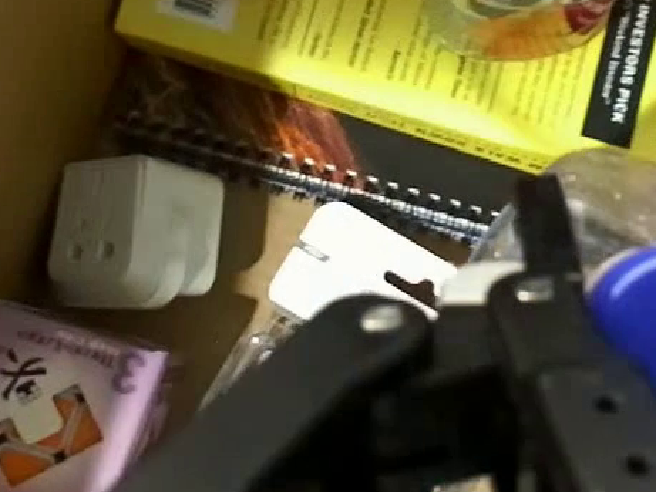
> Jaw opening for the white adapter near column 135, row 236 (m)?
Best guess: 0.057 m.
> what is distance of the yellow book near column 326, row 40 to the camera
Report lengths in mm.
Maybe 379 mm.
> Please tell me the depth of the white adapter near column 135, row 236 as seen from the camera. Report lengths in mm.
Approximately 344 mm.
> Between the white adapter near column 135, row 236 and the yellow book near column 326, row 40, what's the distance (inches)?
Looks like 3.8 in.
